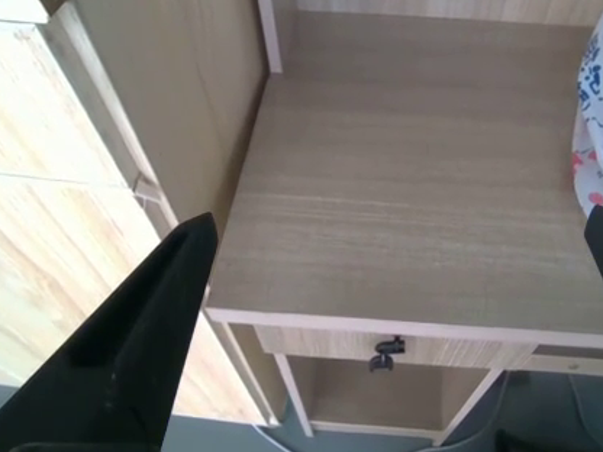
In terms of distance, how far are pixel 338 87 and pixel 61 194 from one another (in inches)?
13.14

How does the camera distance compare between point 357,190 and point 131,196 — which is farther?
point 357,190

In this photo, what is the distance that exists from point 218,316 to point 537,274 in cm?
28.9

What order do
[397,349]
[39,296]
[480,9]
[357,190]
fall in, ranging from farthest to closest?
[480,9] → [39,296] → [357,190] → [397,349]

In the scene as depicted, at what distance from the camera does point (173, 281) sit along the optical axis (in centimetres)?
10.3

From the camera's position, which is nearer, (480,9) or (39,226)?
(39,226)

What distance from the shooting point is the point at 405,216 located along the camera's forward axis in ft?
1.52

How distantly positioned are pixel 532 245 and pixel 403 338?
0.15 meters

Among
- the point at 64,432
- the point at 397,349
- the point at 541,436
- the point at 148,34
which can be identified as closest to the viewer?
the point at 64,432

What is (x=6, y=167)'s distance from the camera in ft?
1.21

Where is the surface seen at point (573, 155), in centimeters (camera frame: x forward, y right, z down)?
(47.2, 28.1, -7.3)

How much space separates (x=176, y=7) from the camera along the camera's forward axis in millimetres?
376

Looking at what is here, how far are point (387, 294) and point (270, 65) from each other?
331mm

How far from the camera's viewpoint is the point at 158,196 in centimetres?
38.5

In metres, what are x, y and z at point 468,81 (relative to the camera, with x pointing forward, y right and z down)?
(0.578, 0.206, -0.177)

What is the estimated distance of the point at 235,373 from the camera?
2.245ft

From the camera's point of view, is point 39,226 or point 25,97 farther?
point 39,226

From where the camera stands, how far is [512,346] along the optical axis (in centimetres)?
45.6

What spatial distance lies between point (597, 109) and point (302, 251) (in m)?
0.32

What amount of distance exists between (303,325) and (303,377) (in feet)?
1.30

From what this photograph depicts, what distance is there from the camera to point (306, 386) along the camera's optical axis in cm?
83.3

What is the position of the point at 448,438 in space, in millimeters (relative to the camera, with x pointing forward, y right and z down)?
(969, 310, 450)

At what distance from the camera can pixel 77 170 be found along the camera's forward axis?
35.4 centimetres
